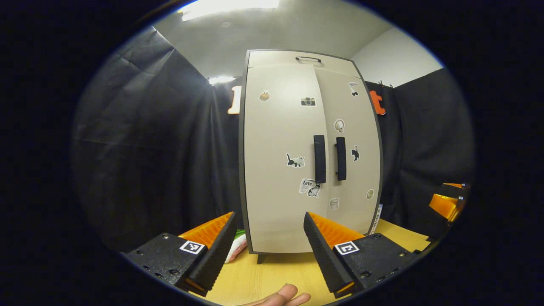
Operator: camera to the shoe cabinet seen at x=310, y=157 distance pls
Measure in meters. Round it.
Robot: About 0.34 m
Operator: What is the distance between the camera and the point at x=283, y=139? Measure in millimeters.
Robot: About 350 mm
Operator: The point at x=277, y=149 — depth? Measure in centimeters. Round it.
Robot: About 35 cm
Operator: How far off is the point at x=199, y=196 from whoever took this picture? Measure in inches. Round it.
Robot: About 31 in
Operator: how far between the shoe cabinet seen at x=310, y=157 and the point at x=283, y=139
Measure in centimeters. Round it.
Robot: About 9 cm
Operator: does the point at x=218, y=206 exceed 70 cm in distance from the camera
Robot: Yes
